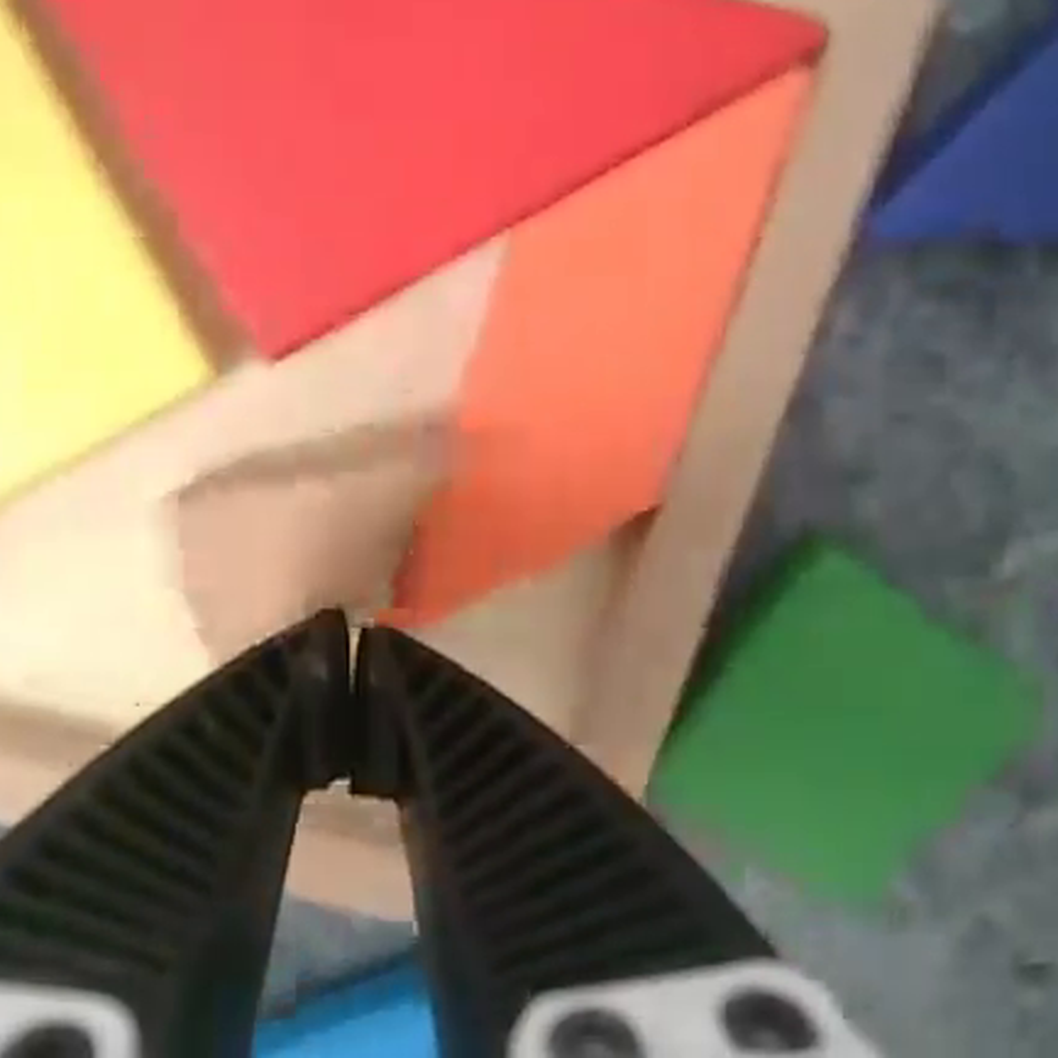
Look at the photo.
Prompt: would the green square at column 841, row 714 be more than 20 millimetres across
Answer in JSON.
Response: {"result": true}

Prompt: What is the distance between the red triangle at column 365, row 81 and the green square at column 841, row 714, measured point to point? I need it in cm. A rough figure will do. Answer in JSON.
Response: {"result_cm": 9}

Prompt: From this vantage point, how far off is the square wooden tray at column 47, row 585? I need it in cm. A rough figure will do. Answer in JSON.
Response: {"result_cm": 14}

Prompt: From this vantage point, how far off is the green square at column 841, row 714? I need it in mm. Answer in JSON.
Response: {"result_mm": 135}

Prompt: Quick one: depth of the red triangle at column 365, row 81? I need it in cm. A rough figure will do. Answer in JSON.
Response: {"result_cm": 12}

